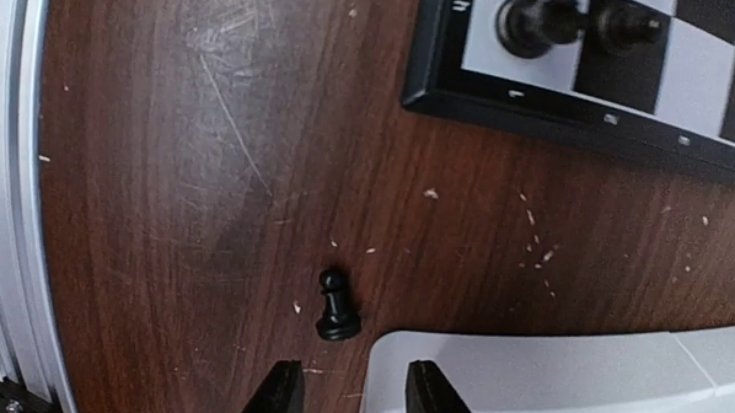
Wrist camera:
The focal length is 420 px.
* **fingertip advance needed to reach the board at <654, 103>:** 3.8 cm
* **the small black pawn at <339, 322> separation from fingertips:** 4.8 cm
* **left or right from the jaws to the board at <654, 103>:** Right
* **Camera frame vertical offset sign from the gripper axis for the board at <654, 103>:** Up
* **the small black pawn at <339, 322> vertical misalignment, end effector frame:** 2.2 cm down
